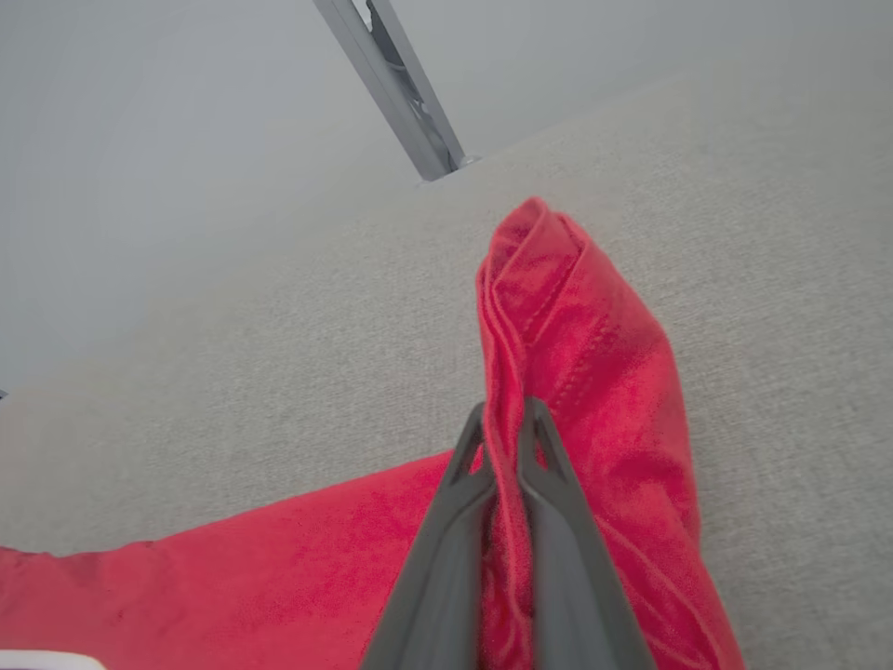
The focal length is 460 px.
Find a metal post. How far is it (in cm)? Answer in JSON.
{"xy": [391, 83], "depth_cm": 56.4}
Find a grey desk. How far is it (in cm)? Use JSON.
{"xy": [838, 278], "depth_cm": 17.8}
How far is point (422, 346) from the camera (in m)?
0.235
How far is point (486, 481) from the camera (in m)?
0.079
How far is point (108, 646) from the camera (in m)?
0.180
